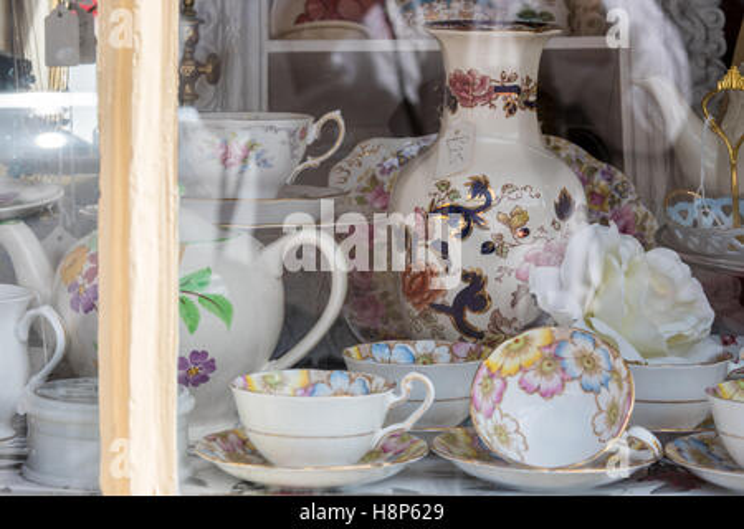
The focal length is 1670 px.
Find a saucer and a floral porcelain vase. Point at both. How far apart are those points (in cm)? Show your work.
Saucer: pixel (310, 476), depth ≈ 100.8 cm
Floral porcelain vase: pixel (486, 187), depth ≈ 110.8 cm
Offset in the image plane ≈ 21.2 cm
Depth offset = 110.8 − 100.8 = 10.0 cm
Distance = √(offset in the image plane² + depth offset²) = √(21.2² + 10.0²) = 23.4 cm
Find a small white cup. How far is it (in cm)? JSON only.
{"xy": [321, 414], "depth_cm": 100.2}
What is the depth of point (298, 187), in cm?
110.7
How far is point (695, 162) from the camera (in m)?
1.12
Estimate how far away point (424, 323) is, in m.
1.14
